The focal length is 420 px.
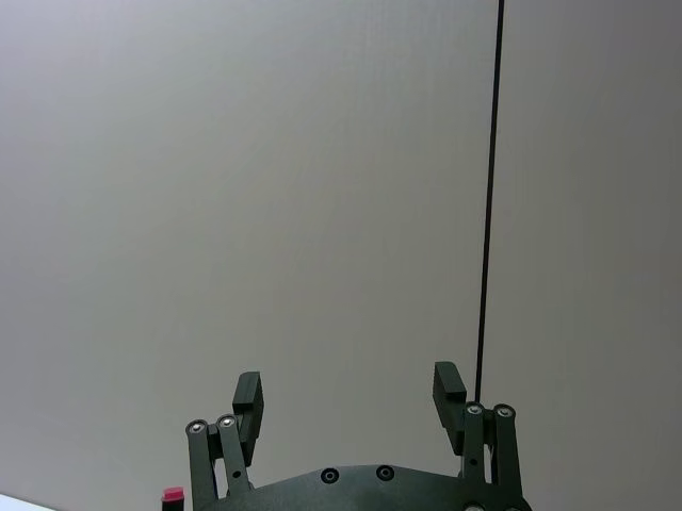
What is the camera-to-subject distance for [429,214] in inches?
13.81

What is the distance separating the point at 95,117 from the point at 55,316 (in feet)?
0.765

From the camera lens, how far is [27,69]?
500 millimetres

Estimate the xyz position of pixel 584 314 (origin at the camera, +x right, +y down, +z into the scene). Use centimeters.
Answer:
(18.6, 4.4, 31.5)

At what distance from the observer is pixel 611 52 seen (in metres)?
0.308

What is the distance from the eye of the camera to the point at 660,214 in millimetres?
299

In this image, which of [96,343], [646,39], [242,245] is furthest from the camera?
[96,343]

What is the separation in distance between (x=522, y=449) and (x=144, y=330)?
14.91 inches

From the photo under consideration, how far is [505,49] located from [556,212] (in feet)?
0.446

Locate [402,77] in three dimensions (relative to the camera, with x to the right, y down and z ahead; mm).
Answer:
(54, -153, 357)

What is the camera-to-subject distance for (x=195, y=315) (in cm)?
42.5

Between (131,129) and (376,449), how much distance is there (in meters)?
0.410

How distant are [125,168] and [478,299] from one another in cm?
38.7

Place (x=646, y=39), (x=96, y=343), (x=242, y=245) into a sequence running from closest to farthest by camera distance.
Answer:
1. (x=646, y=39)
2. (x=242, y=245)
3. (x=96, y=343)

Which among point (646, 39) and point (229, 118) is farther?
point (229, 118)

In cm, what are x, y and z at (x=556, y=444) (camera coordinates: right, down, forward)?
(16.8, 14.6, 32.2)

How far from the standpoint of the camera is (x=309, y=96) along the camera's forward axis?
384mm

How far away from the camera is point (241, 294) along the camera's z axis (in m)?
0.408

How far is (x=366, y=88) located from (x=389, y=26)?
0.185 feet

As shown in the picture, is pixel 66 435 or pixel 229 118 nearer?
pixel 229 118

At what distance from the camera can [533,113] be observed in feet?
1.067

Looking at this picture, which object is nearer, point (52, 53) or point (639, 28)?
point (639, 28)

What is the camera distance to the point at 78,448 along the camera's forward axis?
0.474 m
